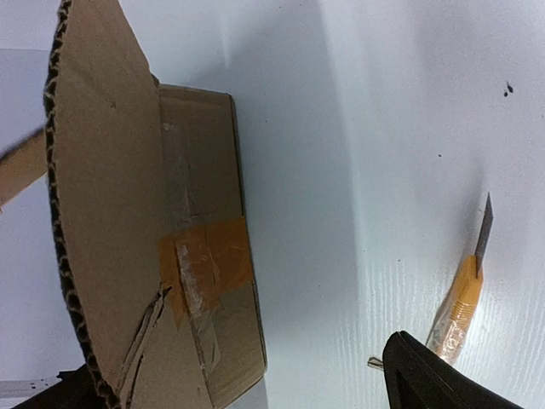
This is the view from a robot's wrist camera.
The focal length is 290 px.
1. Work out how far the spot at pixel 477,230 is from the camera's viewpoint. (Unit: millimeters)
126
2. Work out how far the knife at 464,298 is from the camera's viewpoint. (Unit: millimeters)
116
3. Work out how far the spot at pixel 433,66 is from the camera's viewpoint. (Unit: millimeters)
129
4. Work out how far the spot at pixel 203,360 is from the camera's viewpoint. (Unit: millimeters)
182
